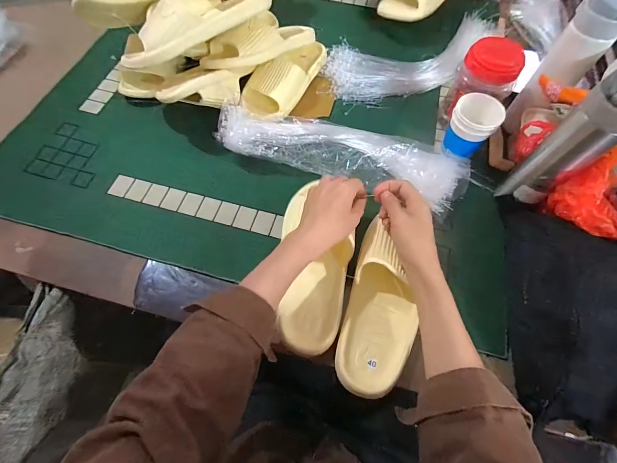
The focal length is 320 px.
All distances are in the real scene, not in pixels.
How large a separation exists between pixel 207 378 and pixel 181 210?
1.031 feet

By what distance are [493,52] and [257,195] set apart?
1.447 ft

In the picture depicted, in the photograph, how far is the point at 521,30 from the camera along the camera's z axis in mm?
729

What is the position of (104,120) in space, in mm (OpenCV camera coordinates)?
(-392, -214, 607)

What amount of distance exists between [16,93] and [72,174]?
40.0cm

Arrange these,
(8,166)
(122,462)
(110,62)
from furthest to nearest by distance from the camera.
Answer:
1. (110,62)
2. (8,166)
3. (122,462)

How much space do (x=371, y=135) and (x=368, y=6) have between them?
1.615ft

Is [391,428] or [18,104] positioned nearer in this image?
[391,428]

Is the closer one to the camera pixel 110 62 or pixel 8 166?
pixel 8 166

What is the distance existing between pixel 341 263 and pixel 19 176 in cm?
58.2

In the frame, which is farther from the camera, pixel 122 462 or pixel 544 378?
pixel 544 378

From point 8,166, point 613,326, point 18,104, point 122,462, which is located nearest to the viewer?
point 122,462

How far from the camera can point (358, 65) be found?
25.95 inches

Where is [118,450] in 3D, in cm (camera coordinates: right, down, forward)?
(-14.2, 16.4, 23.6)

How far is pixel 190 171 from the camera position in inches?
21.79

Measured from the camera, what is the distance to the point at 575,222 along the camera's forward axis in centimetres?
41.8

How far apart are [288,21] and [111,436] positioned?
2.749ft

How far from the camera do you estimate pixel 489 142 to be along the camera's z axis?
1.894 ft

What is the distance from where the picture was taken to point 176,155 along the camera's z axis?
561mm

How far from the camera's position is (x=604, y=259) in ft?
1.263

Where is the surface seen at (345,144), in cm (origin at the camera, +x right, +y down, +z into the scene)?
(6.3, -14.8, 53.8)

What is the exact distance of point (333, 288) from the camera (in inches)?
17.05

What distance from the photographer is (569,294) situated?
37.8 cm
